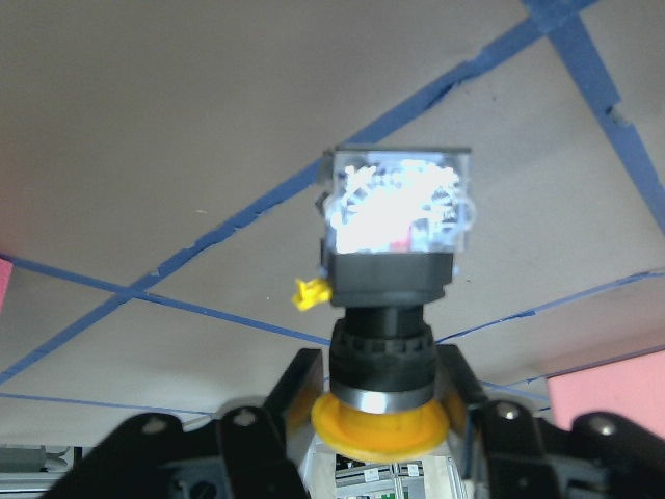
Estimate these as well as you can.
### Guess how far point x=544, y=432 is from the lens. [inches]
4.3 in.

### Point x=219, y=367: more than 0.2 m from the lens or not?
Yes.

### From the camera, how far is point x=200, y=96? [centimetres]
15.6 cm.

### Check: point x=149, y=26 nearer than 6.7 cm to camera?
No.

